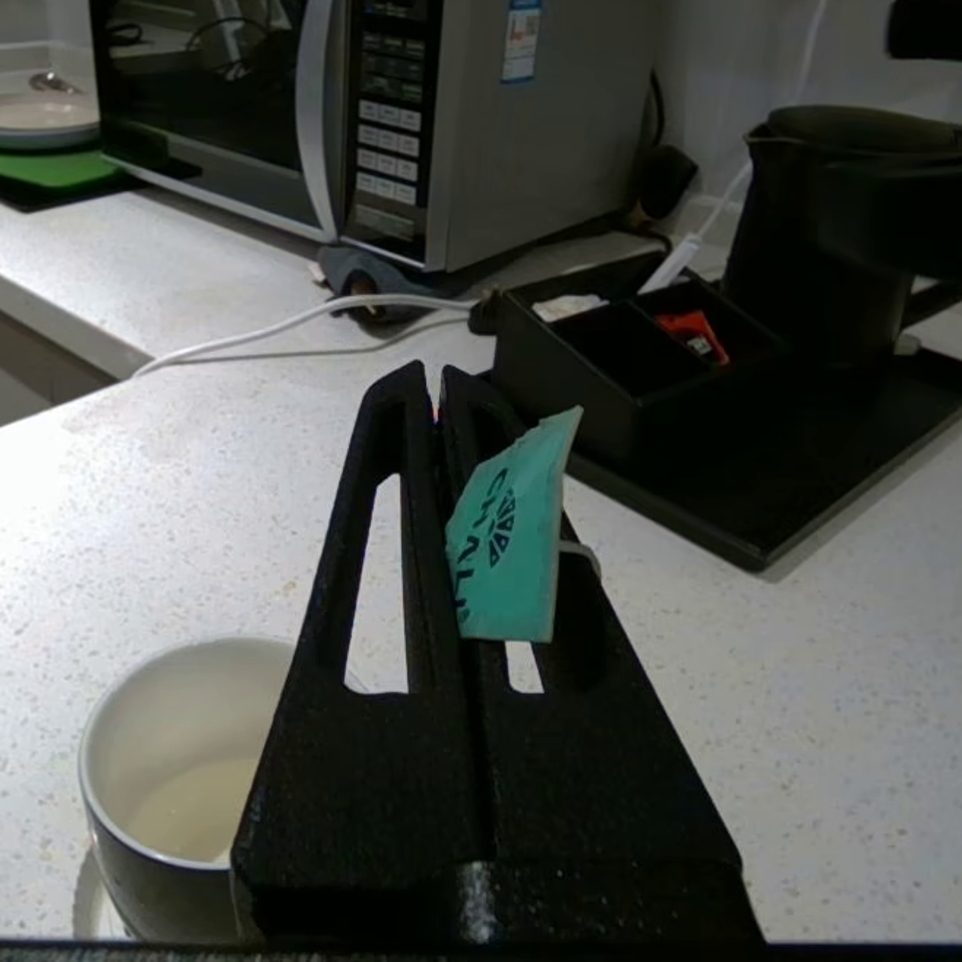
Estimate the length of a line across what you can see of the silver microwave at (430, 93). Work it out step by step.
Physical span ≈ 56.3 cm
Endpoints: (98, 81), (643, 101)
Apparent span = sqrt((643 - 98)^2 + (101 - 81)^2) = 545 px
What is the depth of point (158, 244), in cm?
92.7
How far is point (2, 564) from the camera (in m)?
0.510
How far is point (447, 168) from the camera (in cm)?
76.0
